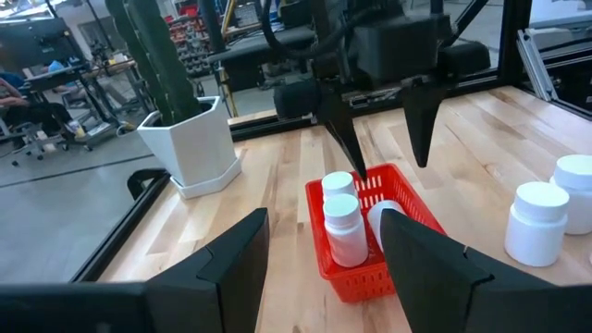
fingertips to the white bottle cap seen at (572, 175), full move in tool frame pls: right by 23.5 cm, down by 4.1 cm and forward by 15.3 cm
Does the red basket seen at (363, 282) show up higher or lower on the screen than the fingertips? lower
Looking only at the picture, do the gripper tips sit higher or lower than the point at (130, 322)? higher
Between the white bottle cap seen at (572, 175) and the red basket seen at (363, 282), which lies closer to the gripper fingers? red basket
